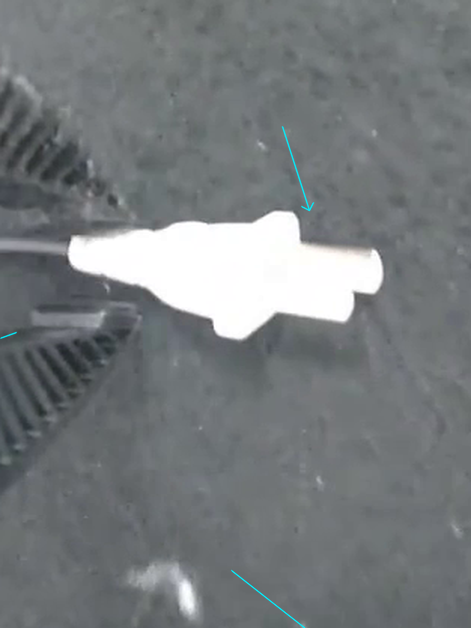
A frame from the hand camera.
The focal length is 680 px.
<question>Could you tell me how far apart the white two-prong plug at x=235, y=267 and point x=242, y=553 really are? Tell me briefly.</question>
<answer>I get 5.2 centimeters.</answer>
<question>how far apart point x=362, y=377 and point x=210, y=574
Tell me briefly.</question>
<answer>~4.7 centimeters</answer>
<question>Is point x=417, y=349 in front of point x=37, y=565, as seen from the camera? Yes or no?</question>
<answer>yes</answer>
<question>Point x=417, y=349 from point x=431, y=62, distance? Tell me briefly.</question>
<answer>approx 4.5 centimeters</answer>
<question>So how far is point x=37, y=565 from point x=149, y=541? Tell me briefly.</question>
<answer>I get 2.7 centimeters.</answer>
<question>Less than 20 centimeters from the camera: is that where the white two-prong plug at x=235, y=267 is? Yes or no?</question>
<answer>yes</answer>
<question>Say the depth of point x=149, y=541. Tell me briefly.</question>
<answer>Looks like 13.0 centimeters.</answer>
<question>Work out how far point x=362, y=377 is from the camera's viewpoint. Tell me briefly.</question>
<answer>Looks like 11.4 centimeters.</answer>
